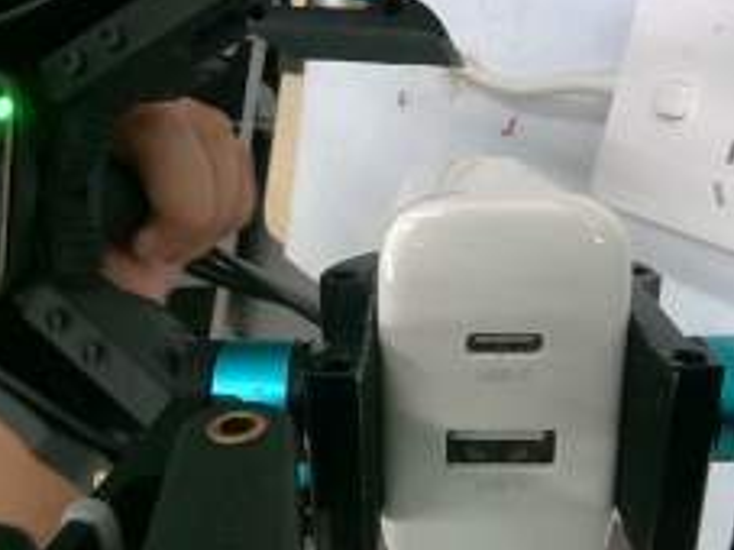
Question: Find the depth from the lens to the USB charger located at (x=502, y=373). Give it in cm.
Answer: Depth: 8.6 cm.

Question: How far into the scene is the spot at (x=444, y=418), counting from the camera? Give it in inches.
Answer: The camera is 3.5 in from the spot at (x=444, y=418).

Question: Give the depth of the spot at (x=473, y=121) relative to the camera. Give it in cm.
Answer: It's 37.0 cm away.

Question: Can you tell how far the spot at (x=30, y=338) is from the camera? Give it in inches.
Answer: The camera is 6.3 in from the spot at (x=30, y=338).

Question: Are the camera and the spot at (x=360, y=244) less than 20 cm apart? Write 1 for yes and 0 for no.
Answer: 0

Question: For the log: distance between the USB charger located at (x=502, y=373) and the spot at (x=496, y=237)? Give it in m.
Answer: approx 0.017 m

